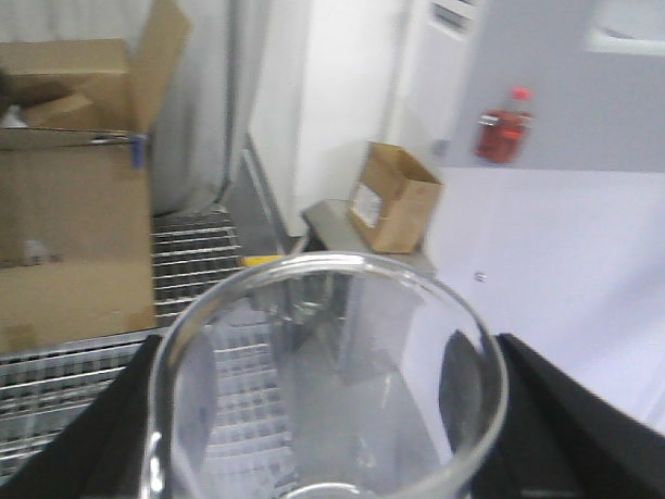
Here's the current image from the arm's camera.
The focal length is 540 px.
Input: What depth does the camera see the large open carton at (59,194) at?
[A] 342 millimeters
[B] 192 millimeters
[C] 609 millimeters
[D] 1085 millimeters
Output: D
Input: In this picture, how far from the camera is the point at (405,239)?
[A] 935 millimeters
[B] 392 millimeters
[C] 605 millimeters
[D] 1444 millimeters
Output: D
Input: What distance is the point at (273,313) from the camera at?
[A] 118 millimeters
[B] 172 millimeters
Output: A
Input: Is the point at (42,94) farther from the camera than the point at (338,374), or is it the other way around?
[A] the point at (338,374)
[B] the point at (42,94)
Output: B
Input: Estimate the distance between the camera and the point at (220,36).
[A] 194 millimeters
[B] 689 millimeters
[C] 366 millimeters
[D] 1299 millimeters
Output: D
Input: Can you see whether the point at (393,271) or the point at (93,353) is farther from the camera?
[A] the point at (93,353)
[B] the point at (393,271)
Output: A
